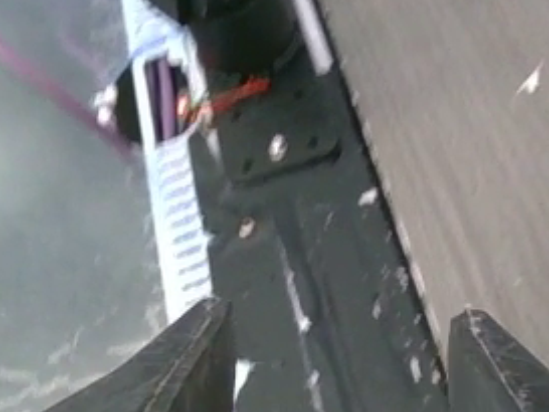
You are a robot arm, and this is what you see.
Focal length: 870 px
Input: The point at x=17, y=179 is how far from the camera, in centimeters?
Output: 56.9 cm.
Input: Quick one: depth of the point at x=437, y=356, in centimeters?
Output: 41.7 cm.
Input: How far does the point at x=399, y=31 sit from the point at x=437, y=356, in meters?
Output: 0.221 m.
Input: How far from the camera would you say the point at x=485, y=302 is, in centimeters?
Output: 42.3 cm.
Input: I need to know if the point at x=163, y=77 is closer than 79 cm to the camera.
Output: Yes.
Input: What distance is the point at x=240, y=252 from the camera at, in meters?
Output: 0.483 m.
